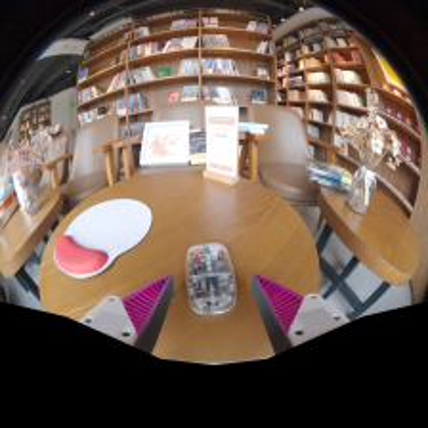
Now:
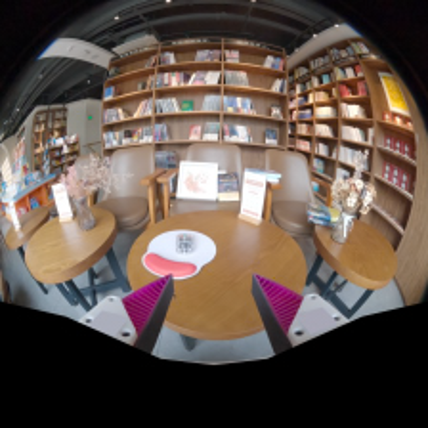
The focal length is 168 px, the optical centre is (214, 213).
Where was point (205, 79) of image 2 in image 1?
[181, 44]
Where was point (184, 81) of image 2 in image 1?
[158, 49]
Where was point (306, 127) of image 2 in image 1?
[298, 93]
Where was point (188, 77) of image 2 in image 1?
[162, 45]
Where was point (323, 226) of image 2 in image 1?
[333, 189]
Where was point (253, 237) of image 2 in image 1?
[221, 203]
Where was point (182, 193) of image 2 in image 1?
[147, 159]
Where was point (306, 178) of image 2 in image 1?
[301, 137]
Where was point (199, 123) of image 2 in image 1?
[177, 89]
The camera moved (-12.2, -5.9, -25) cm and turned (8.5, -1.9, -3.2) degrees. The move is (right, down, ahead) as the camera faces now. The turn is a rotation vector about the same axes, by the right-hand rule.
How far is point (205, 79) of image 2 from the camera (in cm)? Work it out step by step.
Match in image 1: (181, 44)
Lens distortion: too large to triangulate
Estimated depth ~ 161.4 cm
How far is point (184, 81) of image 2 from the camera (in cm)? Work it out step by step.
Match in image 1: (158, 49)
Lens distortion: too large to triangulate
Estimated depth ~ 164.5 cm
